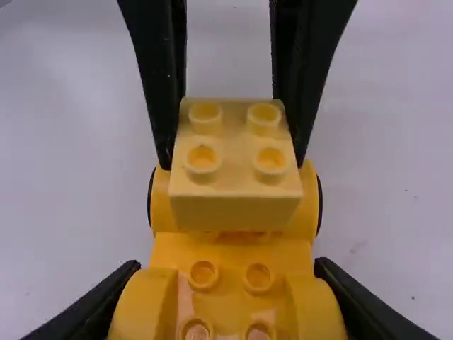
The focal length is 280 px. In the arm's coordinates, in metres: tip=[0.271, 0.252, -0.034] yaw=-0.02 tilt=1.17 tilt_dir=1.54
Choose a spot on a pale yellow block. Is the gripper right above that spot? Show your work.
Pale yellow block: pixel (236, 210)
Where the gripper would land: (229, 275)
Gap right in the image ≈ 0.001 m
Gap up in the image ≈ 0.003 m
Image right, in the arm's axes = (cos(yaw), sin(yaw)) = (cos(-0.02), sin(-0.02)) = (1.000, -0.020)
Image up, in the arm's axes = (-sin(yaw), cos(yaw)) = (0.020, 1.000)
Move = gap right × image right + gap up × image up = 0.001 × (1.000, -0.020) + 0.003 × (0.020, 1.000) = (0.001, 0.003) m
New position = tip + move = (0.271, 0.252) + (0.001, 0.003) = (0.272, 0.255) m
Distance to move = √(0.001² + 0.003²) = 0.003 m
Lined up (within 0.02 m)? 0.003 < 0.02, so yes
